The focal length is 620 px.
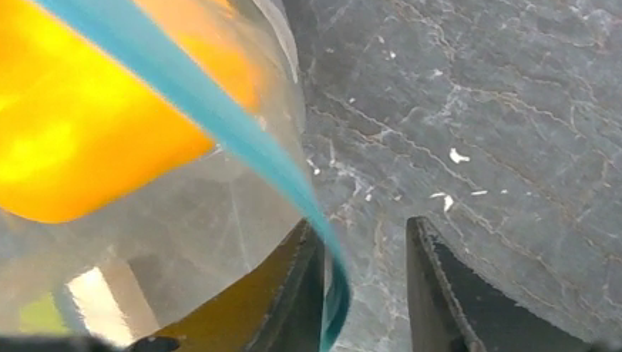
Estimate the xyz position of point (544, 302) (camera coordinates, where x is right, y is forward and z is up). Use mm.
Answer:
(123, 314, -66)

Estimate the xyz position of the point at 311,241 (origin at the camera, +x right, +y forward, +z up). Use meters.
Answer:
(0.000, 0.126, -0.013)

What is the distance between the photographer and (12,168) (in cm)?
13.5

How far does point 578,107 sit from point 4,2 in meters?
0.271

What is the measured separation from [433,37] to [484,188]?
0.282ft

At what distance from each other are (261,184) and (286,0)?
0.103 metres

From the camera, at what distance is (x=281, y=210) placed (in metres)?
0.338

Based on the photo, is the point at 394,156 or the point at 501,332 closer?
the point at 501,332

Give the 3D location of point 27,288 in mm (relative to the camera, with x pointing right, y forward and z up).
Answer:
(-157, 362, -62)

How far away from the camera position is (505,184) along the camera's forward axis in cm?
31.9

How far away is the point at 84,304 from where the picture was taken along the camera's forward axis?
0.320 metres

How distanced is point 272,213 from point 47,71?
211 millimetres

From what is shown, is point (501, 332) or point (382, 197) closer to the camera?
point (501, 332)

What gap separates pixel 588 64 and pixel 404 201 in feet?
0.401

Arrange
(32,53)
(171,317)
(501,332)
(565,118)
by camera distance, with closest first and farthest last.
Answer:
(501,332), (32,53), (565,118), (171,317)

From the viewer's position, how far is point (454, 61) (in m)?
0.325

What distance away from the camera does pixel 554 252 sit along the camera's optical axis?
0.313 metres

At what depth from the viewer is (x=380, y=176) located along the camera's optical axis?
330 millimetres

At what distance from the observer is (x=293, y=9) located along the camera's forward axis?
34.1cm

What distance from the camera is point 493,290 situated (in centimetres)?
9.6

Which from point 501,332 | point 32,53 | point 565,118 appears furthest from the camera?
point 565,118

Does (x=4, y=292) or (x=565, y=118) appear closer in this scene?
(x=565, y=118)

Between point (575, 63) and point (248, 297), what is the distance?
0.906ft
